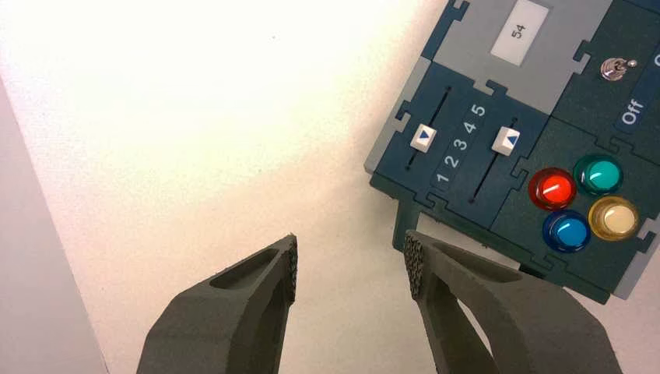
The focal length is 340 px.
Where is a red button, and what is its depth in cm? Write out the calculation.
Location: (551, 183)
Edge pixels: (552, 167), (552, 209)
Apparent size = 209 - 167 = 42 px
Real size ~ 3.1 cm
Distance = focal length * real size / apparent size = 340 * 3.1 / 42 = 25.1 cm
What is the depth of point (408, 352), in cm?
34.8
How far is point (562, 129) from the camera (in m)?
0.25
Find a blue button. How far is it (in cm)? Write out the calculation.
Location: (566, 233)
Edge pixels: (566, 210), (566, 252)
Apparent size = 252 - 210 = 42 px
Real size ~ 3.0 cm
Distance = focal length * real size / apparent size = 340 * 3.0 / 42 = 24.3 cm
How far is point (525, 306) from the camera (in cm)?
7.3
